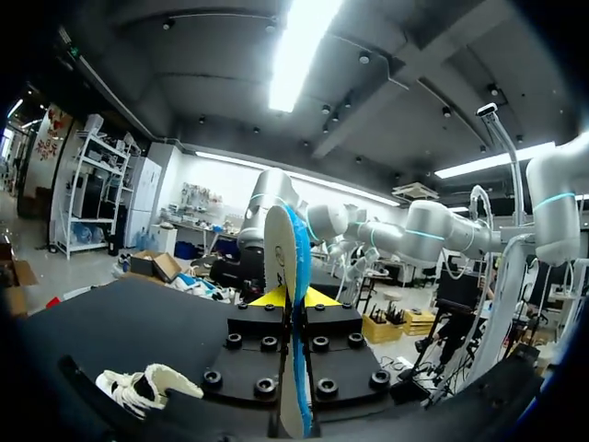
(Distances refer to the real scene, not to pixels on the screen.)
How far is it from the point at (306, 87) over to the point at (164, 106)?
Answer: 10.5 feet
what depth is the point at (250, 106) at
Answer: 11.0 feet
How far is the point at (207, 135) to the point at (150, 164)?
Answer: 5.2 feet
